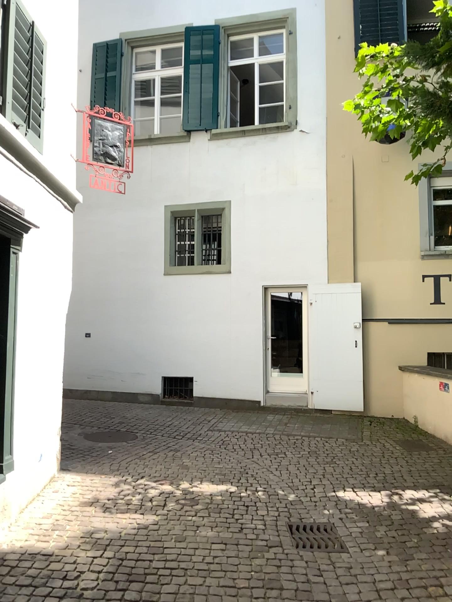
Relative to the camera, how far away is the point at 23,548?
11.0 ft

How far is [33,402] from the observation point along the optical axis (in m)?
4.34

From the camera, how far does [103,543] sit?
349 cm

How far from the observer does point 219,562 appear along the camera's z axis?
131 inches

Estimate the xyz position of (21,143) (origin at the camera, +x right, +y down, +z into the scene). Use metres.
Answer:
(-1.65, -1.25, 4.02)

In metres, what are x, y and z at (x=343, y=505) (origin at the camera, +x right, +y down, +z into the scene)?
(1.02, 1.81, 4.40)

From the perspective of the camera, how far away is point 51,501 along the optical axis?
13.8ft

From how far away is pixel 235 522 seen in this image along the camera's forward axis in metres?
3.99

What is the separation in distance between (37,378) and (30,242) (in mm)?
1183

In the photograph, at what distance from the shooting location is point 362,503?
445 cm

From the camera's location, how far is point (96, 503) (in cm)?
423

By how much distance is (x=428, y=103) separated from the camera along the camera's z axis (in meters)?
3.97

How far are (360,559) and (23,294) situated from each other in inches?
129

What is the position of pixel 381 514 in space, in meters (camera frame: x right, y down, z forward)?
(1.29, 1.80, 4.18)
